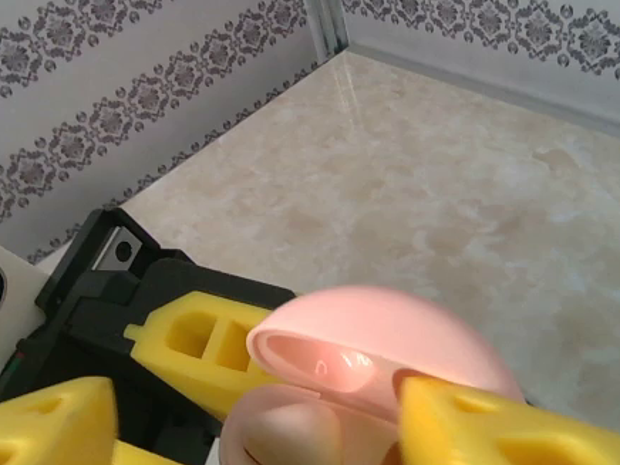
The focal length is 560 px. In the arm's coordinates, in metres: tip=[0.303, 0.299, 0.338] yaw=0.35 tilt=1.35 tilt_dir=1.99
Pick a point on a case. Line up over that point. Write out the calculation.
Case: at (397, 327)
Where the gripper would land: (270, 424)
Offset right in the picture ≈ 0.025 m
Offset up in the picture ≈ 0.007 m
Picture right, in the arm's axes = (cos(yaw), sin(yaw)) = (cos(0.35), sin(0.35)) = (0.939, 0.343)
Picture up, in the arm's axes = (-sin(yaw), cos(yaw)) = (-0.343, 0.939)
Move = offset right * picture right + offset up * picture up = 0.025 * (0.939, 0.343) + 0.007 * (-0.343, 0.939) = (0.021, 0.015) m
Target = tip + move = (0.303, 0.299) + (0.021, 0.015) = (0.324, 0.314) m
Length of the move = sqrt(0.021^2 + 0.015^2) = 0.026 m
Already lined up (within 0.02 m)? 0.026 >= 0.02, so no
